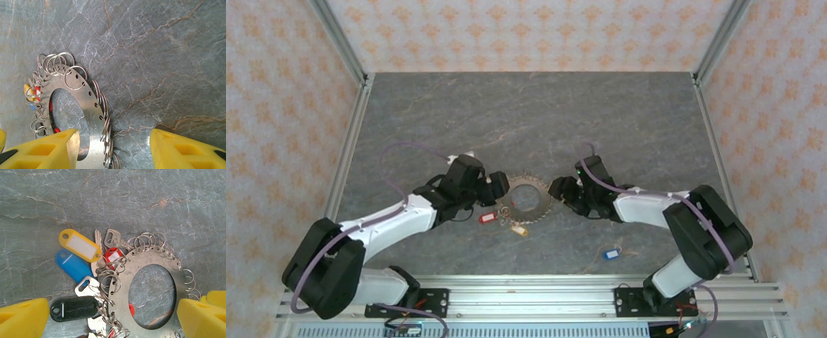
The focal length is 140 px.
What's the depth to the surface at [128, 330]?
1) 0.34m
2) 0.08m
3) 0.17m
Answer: 3
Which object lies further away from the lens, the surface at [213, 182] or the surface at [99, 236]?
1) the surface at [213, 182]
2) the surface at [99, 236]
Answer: 1
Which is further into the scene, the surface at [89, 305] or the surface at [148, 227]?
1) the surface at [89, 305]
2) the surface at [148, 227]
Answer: 2
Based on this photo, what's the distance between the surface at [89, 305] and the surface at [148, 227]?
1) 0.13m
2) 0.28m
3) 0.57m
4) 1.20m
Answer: 1
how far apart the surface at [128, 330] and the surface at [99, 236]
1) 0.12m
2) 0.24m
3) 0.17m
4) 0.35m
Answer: 1
